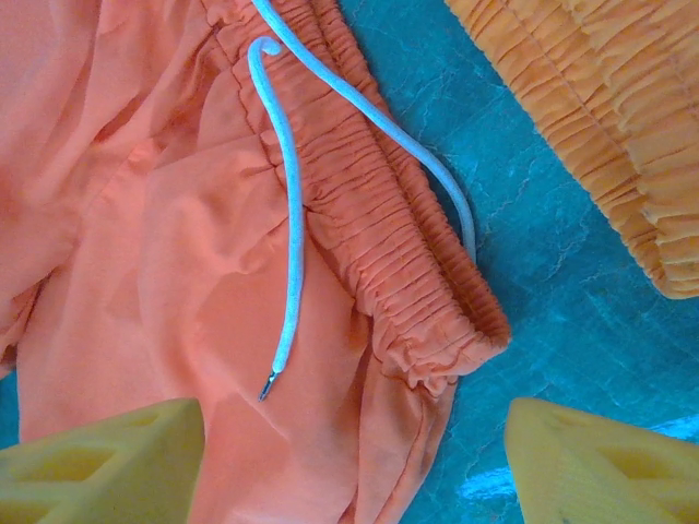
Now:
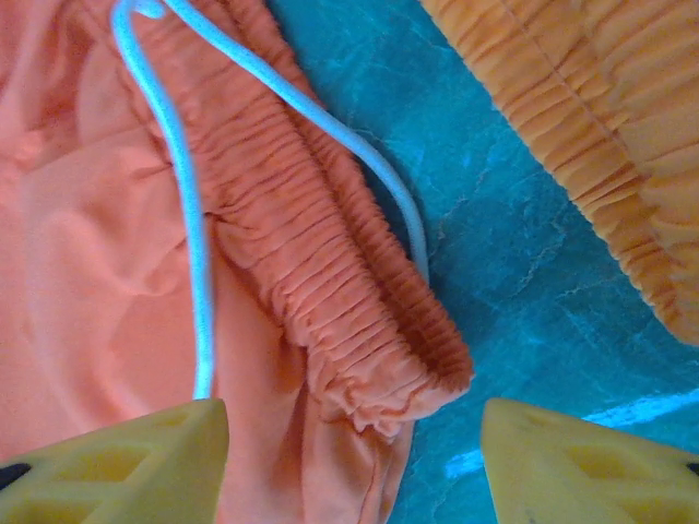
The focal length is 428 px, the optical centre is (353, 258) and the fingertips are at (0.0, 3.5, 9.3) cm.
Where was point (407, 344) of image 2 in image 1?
[460, 307]
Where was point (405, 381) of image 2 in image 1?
[456, 337]
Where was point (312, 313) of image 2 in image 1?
[381, 286]
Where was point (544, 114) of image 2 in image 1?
[575, 136]
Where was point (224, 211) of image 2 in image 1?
[315, 203]
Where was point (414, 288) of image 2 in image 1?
[465, 269]
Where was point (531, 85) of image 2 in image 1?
[565, 115]
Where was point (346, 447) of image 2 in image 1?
[400, 399]
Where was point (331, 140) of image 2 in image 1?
[404, 152]
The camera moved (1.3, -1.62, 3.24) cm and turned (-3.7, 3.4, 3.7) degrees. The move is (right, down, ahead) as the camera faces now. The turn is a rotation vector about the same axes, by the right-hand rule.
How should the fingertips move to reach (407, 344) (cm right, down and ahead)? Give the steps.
Match in image 1: (460, 307)
Lens distortion: small
Without the rotation = (460, 307) rotated by (3.7, -3.4, -3.7) degrees = (435, 273)
Parallax in y = 273 - 344 = -71 px
Pixels from centre = 273 - 258 = 15 px
Depth = (focal length · move down - pixels from centre · move ahead) / parallax = (428 · (-1.62) - 15 · 3.24) / (-71) = (-693.36 - 48.6) / (-71) = -741.96 / (-71) = 10.5 cm
Right of the camera = (x - centre x) · depth / focal length = (407 - 353) · 10.5 / 428 = 1.3 cm
Down from the camera = (y - centre y) · depth / focal length = (344 - 258) · 10.5 / 428 = 2.1 cm
From the fingertips = (right, down, depth) - fingertips = (1.3, 2.1, 10.5) - (0.0, 3.5, 9.3) = (1.3, -1.4, 1.2) cm
If I closed now, would that point be between the fingertips? no
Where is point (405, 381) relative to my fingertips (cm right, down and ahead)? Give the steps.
Match in image 1: (456, 337)
Lens distortion: small
Without the rotation = (456, 337) rotated by (3.7, -3.4, -3.7) degrees = (433, 302)
Parallax in y = 302 - 381 = -79 px
Pixels from centre = 302 - 258 = 44 px
Depth = (focal length · move down - pixels from centre · move ahead) / parallax = (428 · (-1.62) - 44 · 3.24) / (-79) = (-693.36 - 142.56) / (-79) = -835.92 / (-79) = 10.6 cm
Right of the camera = (x - centre x) · depth / focal length = (405 - 353) · 10.6 / 428 = 1.3 cm
Down from the camera = (y - centre y) · depth / focal length = (381 - 258) · 10.6 / 428 = 3.0 cm
From the fingertips = (right, down, depth) - fingertips = (1.3, 3.0, 10.6) - (0.0, 3.5, 9.3) = (1.3, -0.5, 1.3) cm
If I closed now, would that point be between the fingertips? maybe
